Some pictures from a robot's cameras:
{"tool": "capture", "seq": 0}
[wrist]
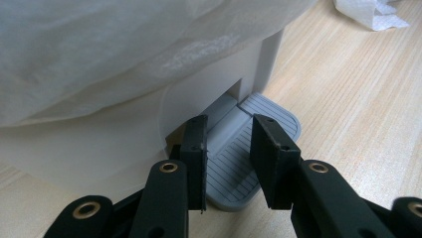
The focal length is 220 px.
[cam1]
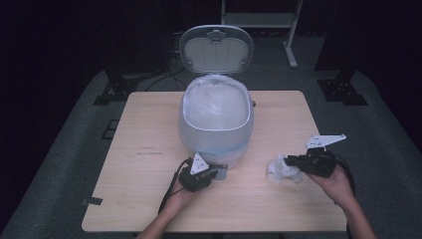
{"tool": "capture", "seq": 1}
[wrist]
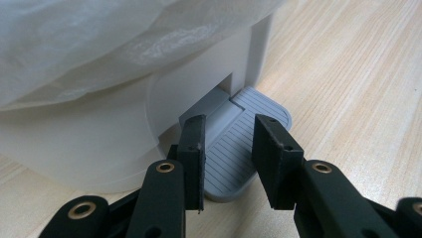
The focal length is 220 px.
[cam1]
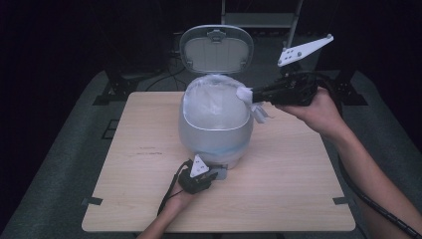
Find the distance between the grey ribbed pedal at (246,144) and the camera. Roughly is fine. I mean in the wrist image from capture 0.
119 mm.
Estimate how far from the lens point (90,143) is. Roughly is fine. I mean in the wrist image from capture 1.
69 mm.
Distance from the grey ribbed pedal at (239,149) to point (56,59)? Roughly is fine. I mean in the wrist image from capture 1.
87 mm.
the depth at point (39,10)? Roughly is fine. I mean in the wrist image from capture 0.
26 mm.
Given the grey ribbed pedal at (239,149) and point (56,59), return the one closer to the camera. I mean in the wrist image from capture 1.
Point (56,59).
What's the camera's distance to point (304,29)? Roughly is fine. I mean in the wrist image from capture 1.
195 mm.
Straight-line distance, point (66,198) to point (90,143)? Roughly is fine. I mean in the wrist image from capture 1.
69 mm.
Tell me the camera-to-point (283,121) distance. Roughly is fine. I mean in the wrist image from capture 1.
116 mm.
